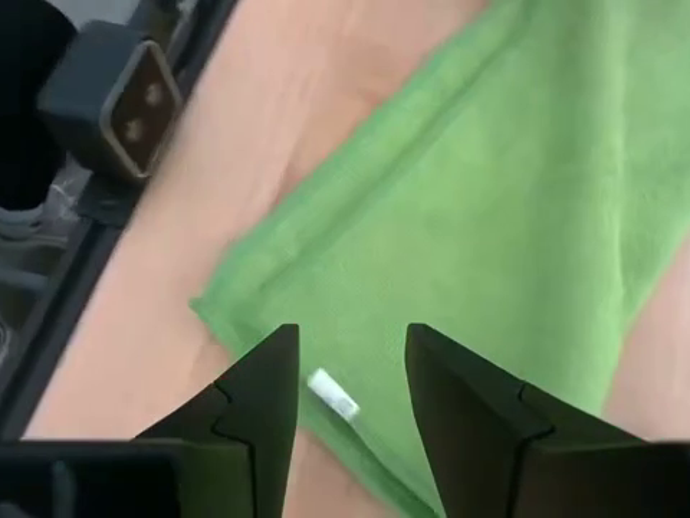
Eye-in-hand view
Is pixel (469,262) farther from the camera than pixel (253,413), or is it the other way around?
Pixel (469,262)
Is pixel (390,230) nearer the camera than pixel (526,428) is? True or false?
False
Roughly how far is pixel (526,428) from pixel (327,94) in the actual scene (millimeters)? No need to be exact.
Roughly 200mm
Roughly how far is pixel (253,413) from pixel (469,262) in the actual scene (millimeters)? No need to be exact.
Roughly 162mm
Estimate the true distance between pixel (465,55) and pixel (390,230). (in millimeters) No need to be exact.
Roughly 109mm
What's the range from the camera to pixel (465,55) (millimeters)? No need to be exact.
Roughly 248mm
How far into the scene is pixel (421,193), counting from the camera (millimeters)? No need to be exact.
Roughly 218mm
